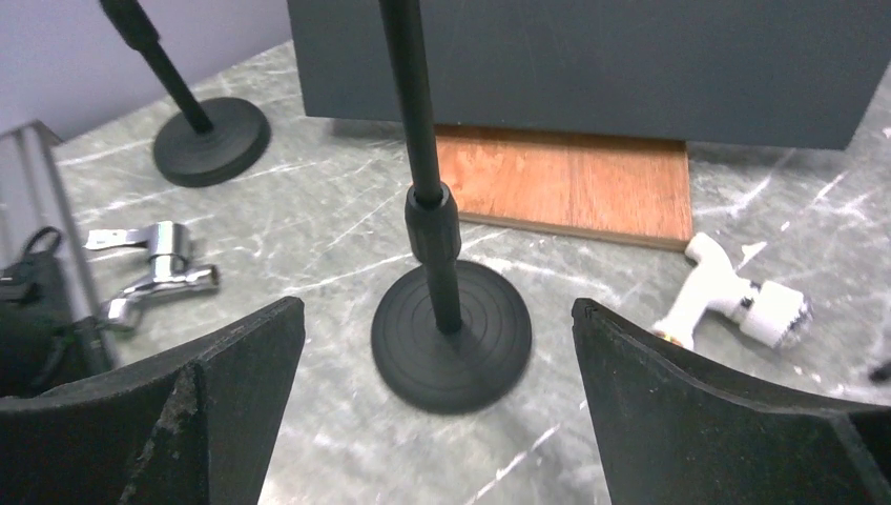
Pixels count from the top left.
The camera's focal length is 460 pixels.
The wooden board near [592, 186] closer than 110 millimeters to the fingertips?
no

